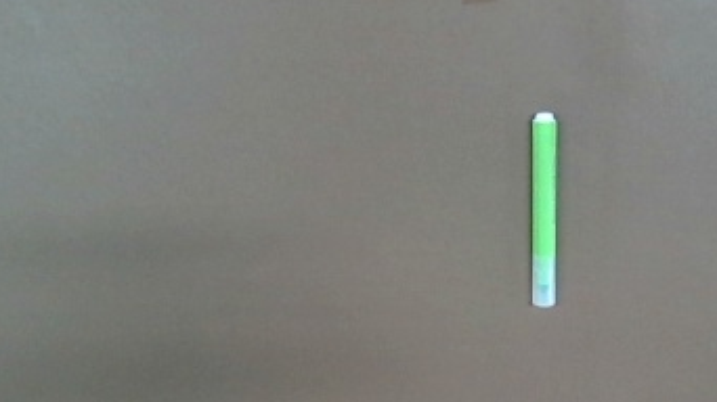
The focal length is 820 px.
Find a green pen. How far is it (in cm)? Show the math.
Pixel: (541, 126)
Edges: (544, 112), (544, 306)
Span in the image = 306 − 112 = 194 px
Actual span ≈ 13.4 cm
Distance = focal length × actual span / span in the image = 820 × 13.4 / 194 = 56.6 cm
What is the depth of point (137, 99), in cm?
54.4
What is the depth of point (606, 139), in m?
0.550
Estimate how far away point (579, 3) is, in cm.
53.7
